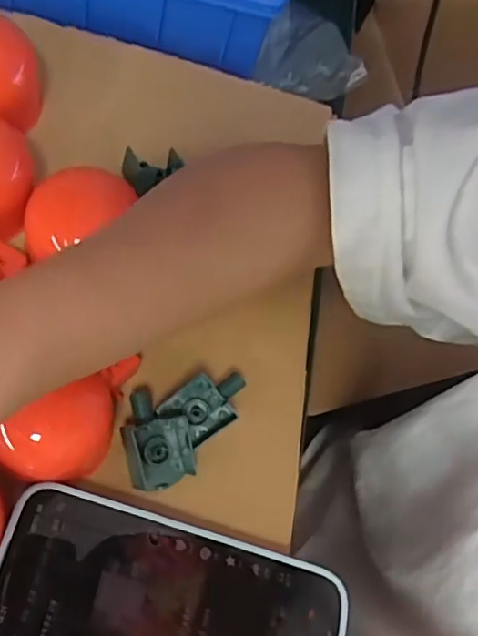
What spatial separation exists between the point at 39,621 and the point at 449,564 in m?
0.18

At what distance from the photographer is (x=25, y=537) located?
225mm

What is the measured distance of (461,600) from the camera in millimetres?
264

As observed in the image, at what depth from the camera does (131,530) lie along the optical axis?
24.1 centimetres

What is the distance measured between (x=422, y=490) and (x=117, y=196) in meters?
0.22

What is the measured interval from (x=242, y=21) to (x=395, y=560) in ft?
1.06

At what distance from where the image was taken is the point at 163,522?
0.25 meters

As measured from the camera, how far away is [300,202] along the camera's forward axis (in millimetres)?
283

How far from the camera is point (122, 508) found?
0.24 metres

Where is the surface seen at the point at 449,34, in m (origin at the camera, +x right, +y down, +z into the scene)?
(0.202, -0.277, 0.722)

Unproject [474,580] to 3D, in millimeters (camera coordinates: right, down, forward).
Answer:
(96, 113, 256)

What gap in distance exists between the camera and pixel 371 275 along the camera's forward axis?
291mm

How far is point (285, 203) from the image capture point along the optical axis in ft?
0.91

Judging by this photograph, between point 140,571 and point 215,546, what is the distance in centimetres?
3.5

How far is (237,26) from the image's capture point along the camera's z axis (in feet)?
1.32

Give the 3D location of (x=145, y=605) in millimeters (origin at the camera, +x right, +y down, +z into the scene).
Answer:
(-38, 119, 226)
